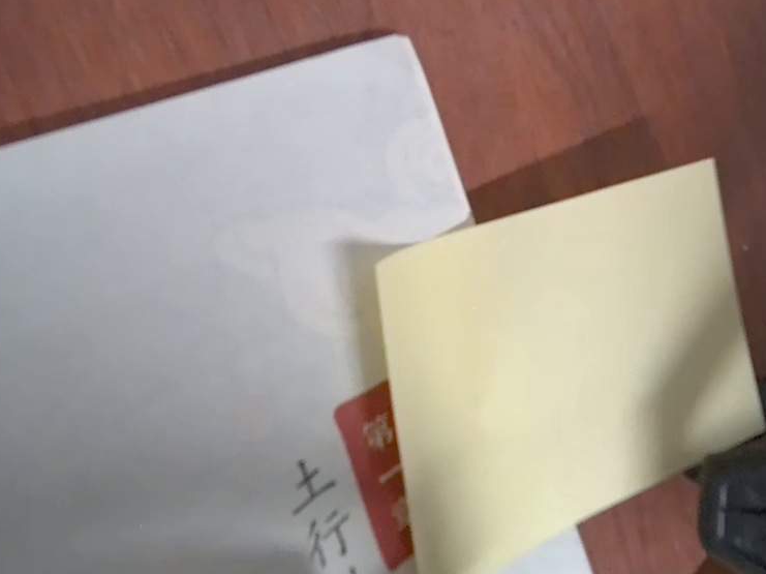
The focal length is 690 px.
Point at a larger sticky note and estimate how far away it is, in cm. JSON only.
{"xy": [571, 367], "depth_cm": 12.3}
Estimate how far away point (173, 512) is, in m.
0.089
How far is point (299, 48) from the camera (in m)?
0.104
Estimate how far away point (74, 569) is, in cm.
8.3
